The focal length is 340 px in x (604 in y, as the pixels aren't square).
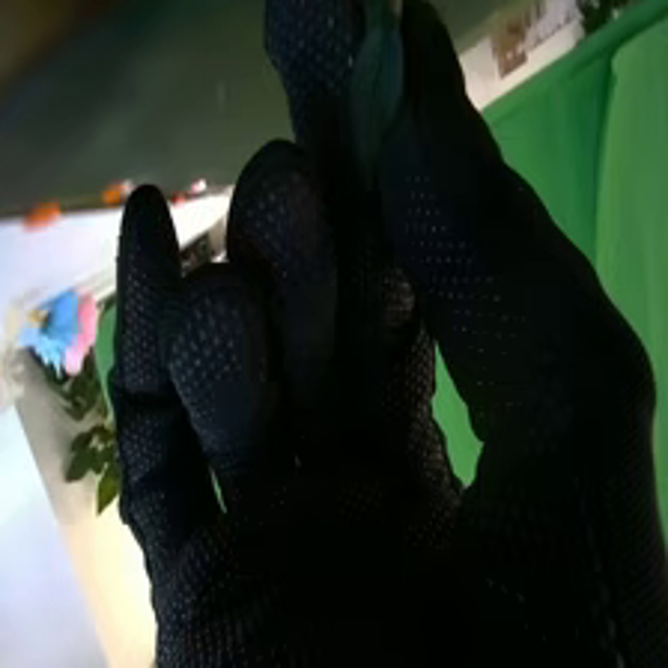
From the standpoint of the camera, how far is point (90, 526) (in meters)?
2.709

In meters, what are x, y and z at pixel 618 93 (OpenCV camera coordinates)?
(0.713, -0.339, 0.846)

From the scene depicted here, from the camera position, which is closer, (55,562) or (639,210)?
(639,210)

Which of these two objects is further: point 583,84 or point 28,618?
point 28,618

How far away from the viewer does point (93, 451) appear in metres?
2.703

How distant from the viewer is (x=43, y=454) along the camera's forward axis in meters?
2.511

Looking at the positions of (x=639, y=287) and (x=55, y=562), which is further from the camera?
(x=55, y=562)

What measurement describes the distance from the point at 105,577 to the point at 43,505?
21.96 inches

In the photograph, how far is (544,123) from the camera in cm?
90.6

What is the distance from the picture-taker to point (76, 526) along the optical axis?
8.579ft

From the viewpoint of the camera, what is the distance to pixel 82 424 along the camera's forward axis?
273.4cm

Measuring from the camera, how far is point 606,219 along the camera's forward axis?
91.9 cm

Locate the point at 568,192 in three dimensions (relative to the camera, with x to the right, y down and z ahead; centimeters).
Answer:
(63.3, -21.5, 91.6)

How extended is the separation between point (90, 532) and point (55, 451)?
0.450 metres

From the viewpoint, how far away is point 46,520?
2.503m

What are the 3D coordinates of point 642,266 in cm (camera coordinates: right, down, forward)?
(86.7, -10.3, 94.8)

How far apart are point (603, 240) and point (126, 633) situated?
353.4 cm

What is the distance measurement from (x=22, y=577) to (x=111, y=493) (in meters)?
0.635

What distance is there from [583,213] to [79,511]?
3.378 m

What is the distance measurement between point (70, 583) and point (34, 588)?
242 millimetres

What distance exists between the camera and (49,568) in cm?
253.1
